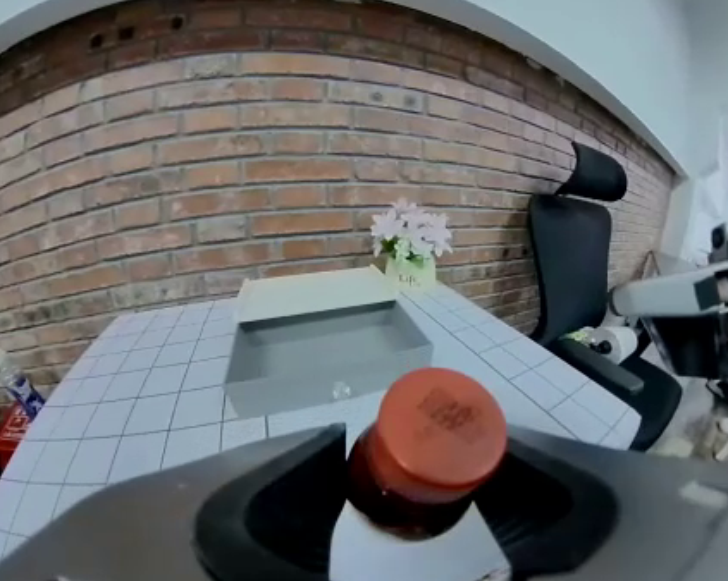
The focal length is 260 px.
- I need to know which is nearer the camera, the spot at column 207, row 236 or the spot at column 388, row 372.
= spot at column 388, row 372
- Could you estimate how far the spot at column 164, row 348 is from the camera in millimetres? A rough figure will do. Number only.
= 404
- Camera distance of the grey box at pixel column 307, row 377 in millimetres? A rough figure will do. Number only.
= 268
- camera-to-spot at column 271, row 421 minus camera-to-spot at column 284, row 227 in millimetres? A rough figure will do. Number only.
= -319
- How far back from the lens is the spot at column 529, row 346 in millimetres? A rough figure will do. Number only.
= 372
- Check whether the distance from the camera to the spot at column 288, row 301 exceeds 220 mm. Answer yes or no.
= Yes
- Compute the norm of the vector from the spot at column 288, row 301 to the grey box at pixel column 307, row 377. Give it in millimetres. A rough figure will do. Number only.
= 152
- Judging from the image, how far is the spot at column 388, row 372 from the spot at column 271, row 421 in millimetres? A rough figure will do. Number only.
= 145
